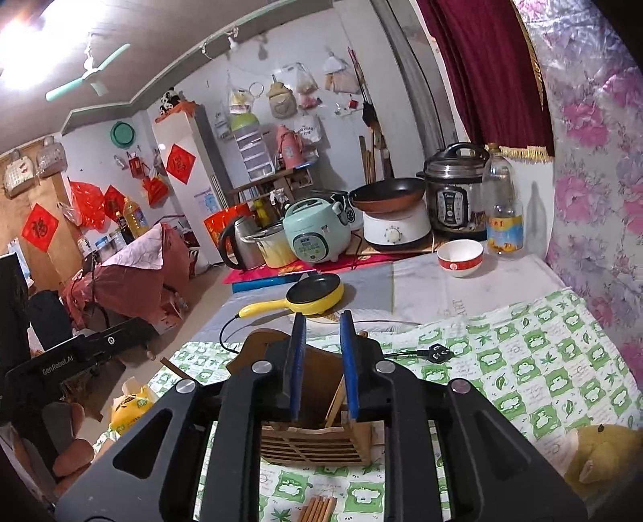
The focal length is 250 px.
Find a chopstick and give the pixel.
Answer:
(335, 402)

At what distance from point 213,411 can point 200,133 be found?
8.637 ft

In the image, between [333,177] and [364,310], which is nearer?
[364,310]

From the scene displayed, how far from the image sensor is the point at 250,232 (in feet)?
3.184

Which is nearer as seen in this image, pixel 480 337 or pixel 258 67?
pixel 480 337

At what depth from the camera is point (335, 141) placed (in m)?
2.116

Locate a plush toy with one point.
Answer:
(603, 453)

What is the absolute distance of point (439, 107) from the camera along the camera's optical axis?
1.686m

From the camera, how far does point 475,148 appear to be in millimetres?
612

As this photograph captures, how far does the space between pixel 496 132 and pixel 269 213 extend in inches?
71.99

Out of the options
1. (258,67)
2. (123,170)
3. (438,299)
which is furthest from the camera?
(123,170)

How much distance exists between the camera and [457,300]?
46.2 centimetres

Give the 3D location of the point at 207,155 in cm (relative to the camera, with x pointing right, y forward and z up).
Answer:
(-113.1, 211.9, 101.0)

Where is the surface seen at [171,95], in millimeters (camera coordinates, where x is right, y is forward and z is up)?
(-1540, 1785, 1663)

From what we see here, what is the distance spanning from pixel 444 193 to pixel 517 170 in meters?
0.275

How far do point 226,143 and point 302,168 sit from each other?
100.8 centimetres

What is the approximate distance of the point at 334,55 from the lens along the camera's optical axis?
1.679 metres

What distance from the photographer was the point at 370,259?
794mm

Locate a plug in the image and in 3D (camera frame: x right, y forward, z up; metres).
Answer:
(438, 356), at (0.184, 0.335, -0.156)

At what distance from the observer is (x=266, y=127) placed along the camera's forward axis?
2109 millimetres
